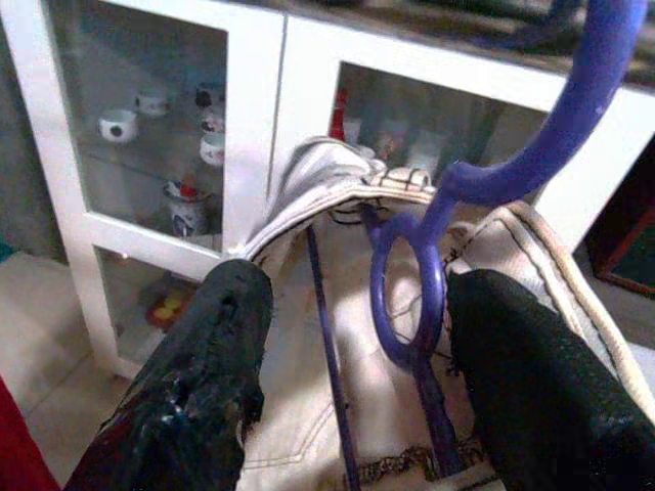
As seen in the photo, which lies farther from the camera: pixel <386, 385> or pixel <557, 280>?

Probably pixel <386, 385>.

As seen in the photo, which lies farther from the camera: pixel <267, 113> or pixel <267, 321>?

Probably pixel <267, 113>.

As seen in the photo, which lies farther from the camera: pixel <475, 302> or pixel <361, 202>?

Probably pixel <361, 202>.

